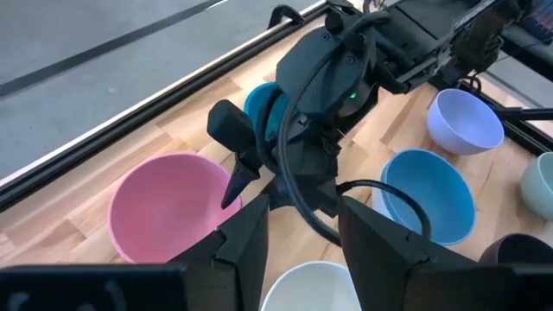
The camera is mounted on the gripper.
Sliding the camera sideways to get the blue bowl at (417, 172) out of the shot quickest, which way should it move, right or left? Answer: Left.
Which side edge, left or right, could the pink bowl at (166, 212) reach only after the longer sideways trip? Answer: Right.
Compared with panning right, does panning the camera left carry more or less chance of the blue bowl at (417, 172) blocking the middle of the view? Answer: Less.
